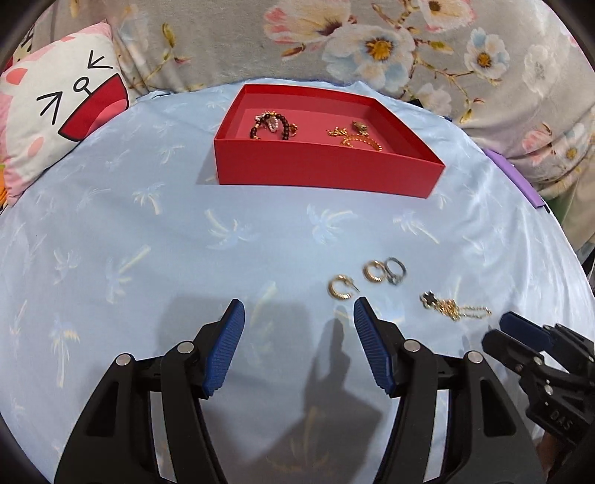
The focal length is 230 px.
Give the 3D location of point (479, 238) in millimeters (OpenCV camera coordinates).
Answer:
(217, -4, 210)

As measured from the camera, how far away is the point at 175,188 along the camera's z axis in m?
0.198

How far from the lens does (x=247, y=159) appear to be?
0.619 feet

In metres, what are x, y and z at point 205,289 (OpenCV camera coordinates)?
(-0.060, 0.031, 0.137)

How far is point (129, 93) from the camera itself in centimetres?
33.1

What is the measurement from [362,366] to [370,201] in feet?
0.514

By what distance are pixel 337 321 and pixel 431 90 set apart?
638 millimetres

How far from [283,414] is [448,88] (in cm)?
72.2

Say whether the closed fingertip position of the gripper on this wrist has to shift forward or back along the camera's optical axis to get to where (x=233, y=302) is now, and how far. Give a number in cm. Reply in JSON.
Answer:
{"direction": "back", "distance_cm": 2.1}

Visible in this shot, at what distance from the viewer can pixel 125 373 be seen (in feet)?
0.172

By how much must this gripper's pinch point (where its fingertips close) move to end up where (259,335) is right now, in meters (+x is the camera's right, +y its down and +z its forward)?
(-0.022, 0.020, -0.007)

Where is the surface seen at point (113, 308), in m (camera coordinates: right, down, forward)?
(-0.126, 0.046, 0.113)

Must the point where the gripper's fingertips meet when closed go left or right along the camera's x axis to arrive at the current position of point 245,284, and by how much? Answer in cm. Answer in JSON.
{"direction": "left", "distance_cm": 3.3}

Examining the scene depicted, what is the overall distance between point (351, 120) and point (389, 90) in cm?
24.2

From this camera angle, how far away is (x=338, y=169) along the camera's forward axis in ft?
0.673

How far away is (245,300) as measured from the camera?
0.448ft

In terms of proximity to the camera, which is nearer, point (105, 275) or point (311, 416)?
point (311, 416)

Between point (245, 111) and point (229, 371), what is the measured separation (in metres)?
0.381

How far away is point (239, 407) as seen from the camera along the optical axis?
3.71 inches

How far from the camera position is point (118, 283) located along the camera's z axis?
0.126 meters

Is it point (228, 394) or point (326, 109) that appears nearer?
point (228, 394)

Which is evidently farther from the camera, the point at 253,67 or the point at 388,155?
the point at 253,67

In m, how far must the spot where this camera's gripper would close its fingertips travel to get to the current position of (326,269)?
0.038

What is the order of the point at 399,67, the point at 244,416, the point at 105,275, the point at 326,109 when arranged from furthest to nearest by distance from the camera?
the point at 399,67, the point at 326,109, the point at 105,275, the point at 244,416

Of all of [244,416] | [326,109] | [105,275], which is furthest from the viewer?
[326,109]

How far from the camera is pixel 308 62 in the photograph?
40.5cm

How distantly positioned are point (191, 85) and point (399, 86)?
52.0cm
